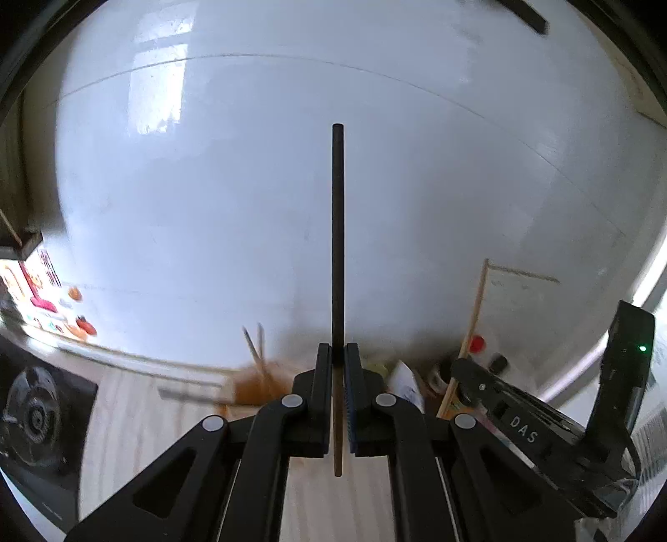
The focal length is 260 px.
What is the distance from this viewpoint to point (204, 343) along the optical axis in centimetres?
35.4

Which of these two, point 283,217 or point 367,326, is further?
point 367,326

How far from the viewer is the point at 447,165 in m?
0.23

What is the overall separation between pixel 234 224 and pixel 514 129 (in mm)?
334

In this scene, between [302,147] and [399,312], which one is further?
[399,312]

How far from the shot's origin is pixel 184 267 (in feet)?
0.86

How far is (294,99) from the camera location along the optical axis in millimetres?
172

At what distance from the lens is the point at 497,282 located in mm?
368

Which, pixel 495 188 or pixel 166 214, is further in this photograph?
pixel 495 188

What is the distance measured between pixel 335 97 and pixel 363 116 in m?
0.03

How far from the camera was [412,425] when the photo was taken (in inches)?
2.53

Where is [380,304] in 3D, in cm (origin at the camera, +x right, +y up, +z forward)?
(5.9, -2.6, 35.8)

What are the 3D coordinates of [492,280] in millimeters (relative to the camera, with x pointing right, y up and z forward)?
(249, 9, 362)

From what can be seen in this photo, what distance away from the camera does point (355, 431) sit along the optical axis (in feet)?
0.22

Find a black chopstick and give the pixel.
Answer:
(337, 233)

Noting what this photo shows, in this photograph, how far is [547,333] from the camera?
0.46m

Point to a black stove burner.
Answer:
[37, 412]

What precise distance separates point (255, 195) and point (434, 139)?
18.6cm

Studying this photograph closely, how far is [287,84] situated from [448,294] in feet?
1.14
